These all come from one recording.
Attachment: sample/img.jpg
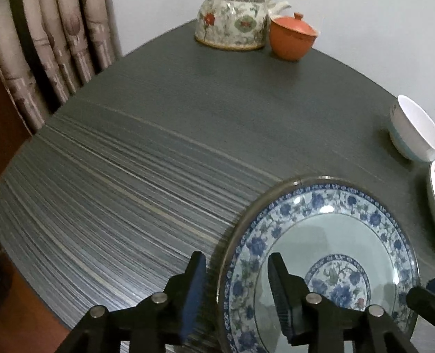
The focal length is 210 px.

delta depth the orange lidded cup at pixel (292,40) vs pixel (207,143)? 7.1 centimeters
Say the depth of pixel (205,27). 29.2 centimeters
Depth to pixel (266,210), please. 14.3 centimeters
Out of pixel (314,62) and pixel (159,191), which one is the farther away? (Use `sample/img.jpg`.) pixel (314,62)
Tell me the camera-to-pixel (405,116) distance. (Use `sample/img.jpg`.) 18.9 centimeters
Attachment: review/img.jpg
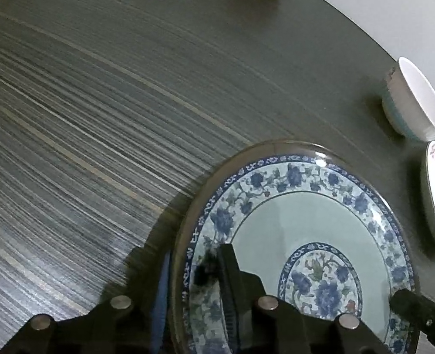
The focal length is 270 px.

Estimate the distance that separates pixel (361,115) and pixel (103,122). 25.6 centimeters
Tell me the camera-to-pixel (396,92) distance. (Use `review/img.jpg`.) 24.7 centimeters
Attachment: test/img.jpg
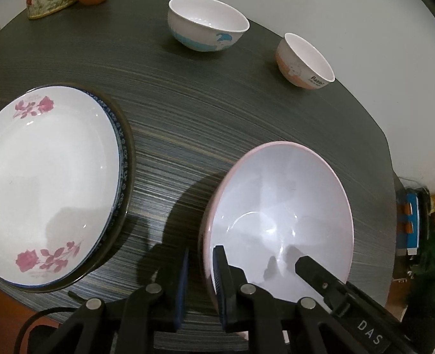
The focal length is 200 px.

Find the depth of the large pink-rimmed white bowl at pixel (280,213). 19.0 centimeters
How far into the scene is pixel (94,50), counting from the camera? 18.1 centimeters
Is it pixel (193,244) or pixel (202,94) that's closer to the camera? pixel (193,244)
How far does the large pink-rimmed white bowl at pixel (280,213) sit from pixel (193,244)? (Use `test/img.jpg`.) 9.1 centimeters
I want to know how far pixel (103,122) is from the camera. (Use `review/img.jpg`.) 15.3 centimeters
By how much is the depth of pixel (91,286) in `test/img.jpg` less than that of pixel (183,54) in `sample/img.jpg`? 16.7 centimeters
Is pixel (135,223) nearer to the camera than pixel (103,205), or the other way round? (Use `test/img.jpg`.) pixel (103,205)
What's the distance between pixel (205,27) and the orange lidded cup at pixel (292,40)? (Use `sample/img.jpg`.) 14.2 centimeters
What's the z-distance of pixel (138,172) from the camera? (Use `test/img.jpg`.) 17.0 centimeters
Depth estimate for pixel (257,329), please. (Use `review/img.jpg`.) 7.3 centimeters
